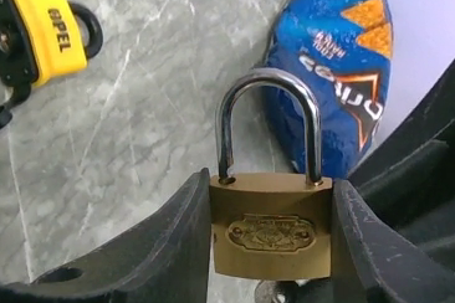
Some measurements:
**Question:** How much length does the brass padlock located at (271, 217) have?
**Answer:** It measures roughly 63mm.

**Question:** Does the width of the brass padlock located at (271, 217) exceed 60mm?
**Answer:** no

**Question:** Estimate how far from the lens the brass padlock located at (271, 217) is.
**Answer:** I'd estimate 142mm.

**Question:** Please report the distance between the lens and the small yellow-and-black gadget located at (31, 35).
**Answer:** Somewhere near 230mm.

